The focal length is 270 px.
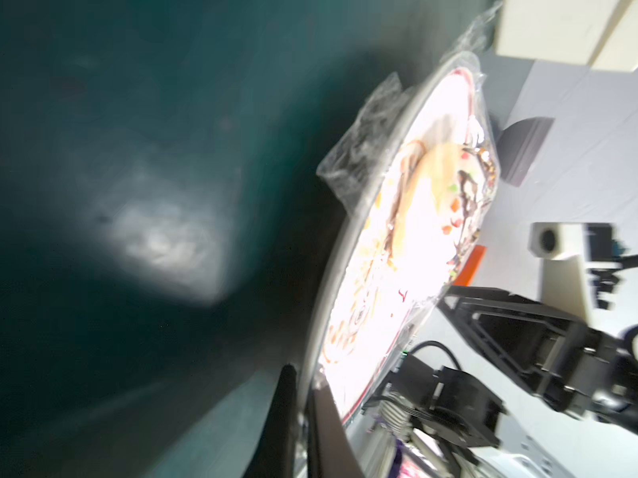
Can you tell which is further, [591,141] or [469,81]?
[591,141]

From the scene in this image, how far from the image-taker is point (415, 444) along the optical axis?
42.7 cm

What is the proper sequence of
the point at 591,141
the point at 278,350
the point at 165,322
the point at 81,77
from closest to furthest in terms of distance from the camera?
the point at 81,77 → the point at 165,322 → the point at 278,350 → the point at 591,141

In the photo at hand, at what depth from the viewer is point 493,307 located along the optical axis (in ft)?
0.867

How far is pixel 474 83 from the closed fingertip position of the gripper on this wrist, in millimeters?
140

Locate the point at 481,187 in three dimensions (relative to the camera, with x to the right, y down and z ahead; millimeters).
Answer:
(79, -24, 137)

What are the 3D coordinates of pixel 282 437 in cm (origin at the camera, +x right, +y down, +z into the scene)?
(-0.9, 4.5, 6.6)

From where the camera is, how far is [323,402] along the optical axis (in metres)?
0.077

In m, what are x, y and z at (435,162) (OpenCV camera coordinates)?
(0.050, -0.031, 0.118)

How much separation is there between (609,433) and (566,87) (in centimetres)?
62.3

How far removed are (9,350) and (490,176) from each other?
17.4cm

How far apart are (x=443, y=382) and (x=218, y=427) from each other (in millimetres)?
443

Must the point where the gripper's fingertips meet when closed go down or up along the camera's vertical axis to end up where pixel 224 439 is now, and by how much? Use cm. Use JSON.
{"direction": "down", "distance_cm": 2.0}

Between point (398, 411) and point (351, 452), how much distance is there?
17.69 inches

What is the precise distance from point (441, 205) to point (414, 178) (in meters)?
0.019

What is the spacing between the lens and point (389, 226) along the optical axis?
0.116 m

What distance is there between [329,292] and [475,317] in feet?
0.832

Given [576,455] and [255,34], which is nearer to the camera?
[255,34]

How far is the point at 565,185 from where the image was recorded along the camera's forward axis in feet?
1.819

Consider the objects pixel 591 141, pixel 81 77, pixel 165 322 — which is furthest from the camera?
pixel 591 141

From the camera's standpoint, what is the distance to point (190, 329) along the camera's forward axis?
61mm

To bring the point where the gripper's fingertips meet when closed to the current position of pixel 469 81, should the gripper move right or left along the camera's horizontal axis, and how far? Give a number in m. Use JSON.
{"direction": "right", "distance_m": 0.071}

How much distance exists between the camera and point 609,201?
0.529 meters

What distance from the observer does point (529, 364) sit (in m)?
0.231

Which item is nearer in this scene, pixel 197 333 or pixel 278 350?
pixel 197 333

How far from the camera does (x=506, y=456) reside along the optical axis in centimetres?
37.4

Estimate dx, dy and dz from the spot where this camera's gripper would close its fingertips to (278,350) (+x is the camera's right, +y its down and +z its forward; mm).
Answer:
(-10, -8, 9)
